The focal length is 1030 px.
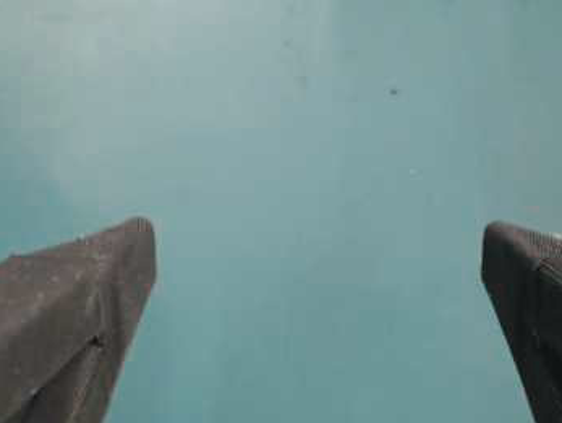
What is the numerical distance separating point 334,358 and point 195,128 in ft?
0.253

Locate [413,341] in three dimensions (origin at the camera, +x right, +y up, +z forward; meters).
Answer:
(0.033, -0.032, 0.256)

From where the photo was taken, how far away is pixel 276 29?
0.993ft

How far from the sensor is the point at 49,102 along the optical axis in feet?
0.960

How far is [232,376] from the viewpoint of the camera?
253 mm

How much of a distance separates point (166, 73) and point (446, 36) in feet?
0.270

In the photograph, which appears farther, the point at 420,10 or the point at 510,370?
the point at 420,10

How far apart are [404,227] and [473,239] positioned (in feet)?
0.060

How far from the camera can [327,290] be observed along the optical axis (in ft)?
0.864

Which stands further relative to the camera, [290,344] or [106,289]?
[290,344]

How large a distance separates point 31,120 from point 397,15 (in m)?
0.111

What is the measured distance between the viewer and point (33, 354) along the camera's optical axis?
115mm

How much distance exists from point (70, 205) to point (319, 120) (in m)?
0.072

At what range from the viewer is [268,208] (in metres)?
0.275

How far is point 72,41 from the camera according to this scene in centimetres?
30.3

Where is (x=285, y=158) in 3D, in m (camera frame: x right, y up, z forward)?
(0.001, 0.015, 0.282)

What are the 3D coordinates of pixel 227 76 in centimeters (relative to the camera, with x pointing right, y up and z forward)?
(-1.5, 3.9, 29.5)

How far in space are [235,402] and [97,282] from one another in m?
0.117

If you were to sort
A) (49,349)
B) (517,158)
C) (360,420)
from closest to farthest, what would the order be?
(49,349), (360,420), (517,158)

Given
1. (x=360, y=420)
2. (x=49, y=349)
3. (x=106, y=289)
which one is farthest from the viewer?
(x=360, y=420)

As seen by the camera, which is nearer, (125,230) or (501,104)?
(125,230)

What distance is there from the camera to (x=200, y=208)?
0.903ft

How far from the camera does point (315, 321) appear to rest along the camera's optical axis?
0.851 ft
